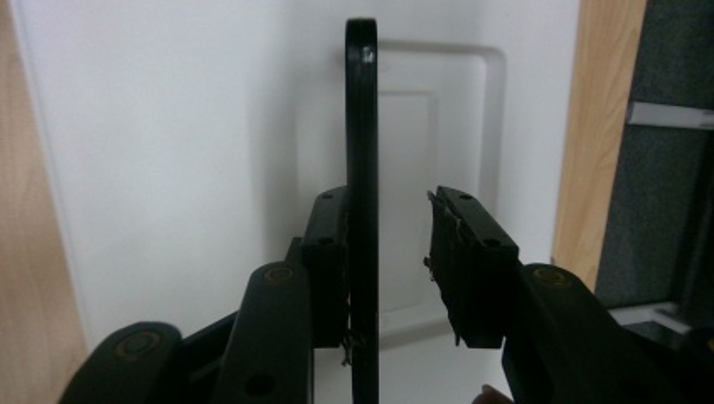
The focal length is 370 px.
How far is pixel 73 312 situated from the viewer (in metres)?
0.23

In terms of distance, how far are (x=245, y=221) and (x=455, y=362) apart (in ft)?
0.35

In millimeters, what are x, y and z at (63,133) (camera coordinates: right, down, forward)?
(-75, -17, 93)

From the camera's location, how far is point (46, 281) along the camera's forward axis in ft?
0.74

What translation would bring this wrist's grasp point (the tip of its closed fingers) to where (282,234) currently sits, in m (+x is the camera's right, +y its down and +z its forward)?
(-0.032, 0.004, 0.000)

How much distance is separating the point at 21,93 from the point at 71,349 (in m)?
0.16

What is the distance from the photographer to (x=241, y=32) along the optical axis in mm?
101

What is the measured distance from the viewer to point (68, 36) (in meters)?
0.09

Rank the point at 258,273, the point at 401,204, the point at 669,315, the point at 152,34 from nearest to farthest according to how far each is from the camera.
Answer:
the point at 258,273 < the point at 152,34 < the point at 401,204 < the point at 669,315

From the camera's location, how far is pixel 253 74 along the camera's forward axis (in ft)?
0.34

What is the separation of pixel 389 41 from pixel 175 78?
2.58 inches

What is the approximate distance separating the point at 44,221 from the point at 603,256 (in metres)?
1.52

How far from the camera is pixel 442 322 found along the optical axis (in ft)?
0.49

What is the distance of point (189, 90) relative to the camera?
100mm

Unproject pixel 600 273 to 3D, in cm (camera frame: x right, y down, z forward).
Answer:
(87.2, 25.8, 129.8)

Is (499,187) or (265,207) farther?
(499,187)

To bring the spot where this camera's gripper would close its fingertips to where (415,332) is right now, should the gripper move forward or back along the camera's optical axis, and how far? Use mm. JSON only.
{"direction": "forward", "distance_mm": 34}

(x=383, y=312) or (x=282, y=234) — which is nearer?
(x=282, y=234)

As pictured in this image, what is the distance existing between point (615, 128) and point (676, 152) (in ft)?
4.19

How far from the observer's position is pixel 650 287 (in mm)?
1412

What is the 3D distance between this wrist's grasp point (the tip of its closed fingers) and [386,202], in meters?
0.02

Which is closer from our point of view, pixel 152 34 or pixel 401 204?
pixel 152 34

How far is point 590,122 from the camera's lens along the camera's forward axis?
34.0 cm

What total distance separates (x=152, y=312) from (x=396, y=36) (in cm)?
11.5

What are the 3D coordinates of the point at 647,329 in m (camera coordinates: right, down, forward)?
(1.162, 0.510, 1.449)

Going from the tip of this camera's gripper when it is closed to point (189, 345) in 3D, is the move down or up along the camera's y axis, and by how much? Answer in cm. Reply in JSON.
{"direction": "down", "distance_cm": 1.7}

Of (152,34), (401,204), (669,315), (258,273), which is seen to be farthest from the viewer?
(669,315)
